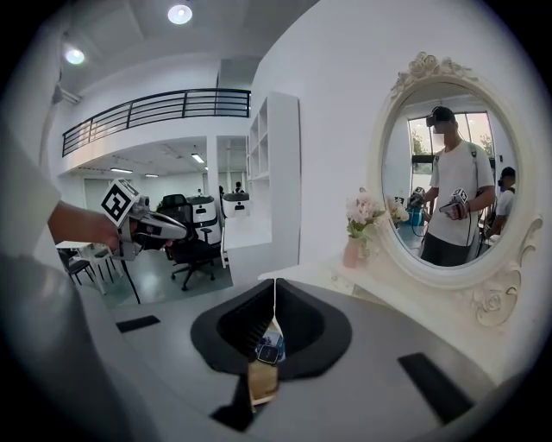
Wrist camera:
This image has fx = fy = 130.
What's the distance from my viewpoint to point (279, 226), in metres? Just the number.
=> 1.001
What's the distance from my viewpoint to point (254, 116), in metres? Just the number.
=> 2.283
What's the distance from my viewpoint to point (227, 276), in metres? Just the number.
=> 1.655
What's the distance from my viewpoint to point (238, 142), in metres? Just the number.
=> 3.064
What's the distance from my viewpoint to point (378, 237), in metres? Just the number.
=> 0.422
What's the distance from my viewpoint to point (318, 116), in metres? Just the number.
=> 0.675
